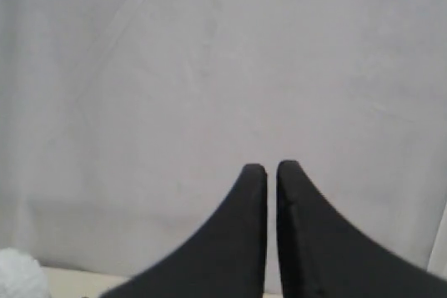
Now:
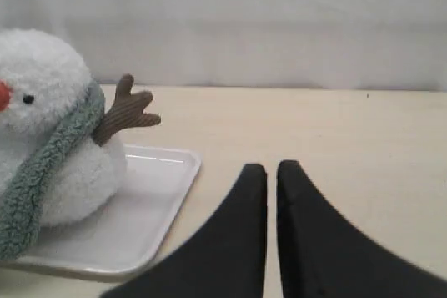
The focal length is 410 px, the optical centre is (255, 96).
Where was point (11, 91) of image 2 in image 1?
out of view
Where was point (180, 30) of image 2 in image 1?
[139, 221]
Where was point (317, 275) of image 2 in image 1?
on the gripper
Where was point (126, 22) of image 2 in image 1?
[89, 209]
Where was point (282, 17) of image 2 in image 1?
hidden
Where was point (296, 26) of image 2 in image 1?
hidden
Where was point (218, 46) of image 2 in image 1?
[172, 240]
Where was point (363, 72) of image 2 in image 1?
hidden
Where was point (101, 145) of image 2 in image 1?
out of view
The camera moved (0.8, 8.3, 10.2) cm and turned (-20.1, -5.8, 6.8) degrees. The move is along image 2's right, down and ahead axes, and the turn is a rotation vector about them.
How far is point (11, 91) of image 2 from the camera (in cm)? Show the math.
Match in image 1: out of view, so can't triangulate
Depth ≈ 33.0 cm
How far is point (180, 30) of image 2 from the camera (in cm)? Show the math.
Match in image 1: (139, 221)
Lens distortion: small
With the camera's turn undone = (139, 221) rotated by (20.1, 5.8, -6.8) degrees = (193, 82)
Disparity in y = 82 − 30 = 52 px
Pixels from centre = 82 − 96 = -14 px
Depth = (focal length × move down − pixels from centre × move ahead) ÷ disparity = (410 × 8.3 − (-14) × 10.2) ÷ 52 = (3403 − (-142.8)) ÷ 52 = 3545.8 ÷ 52 = 68.2 cm
